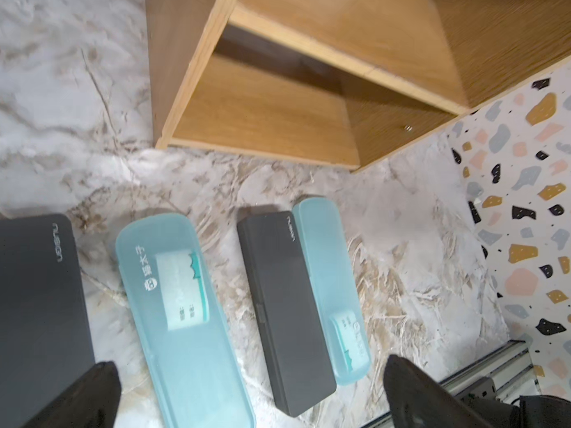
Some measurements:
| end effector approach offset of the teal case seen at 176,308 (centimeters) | 12.3 |
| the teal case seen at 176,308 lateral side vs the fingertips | left |
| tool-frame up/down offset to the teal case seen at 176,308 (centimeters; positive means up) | -9.1 |
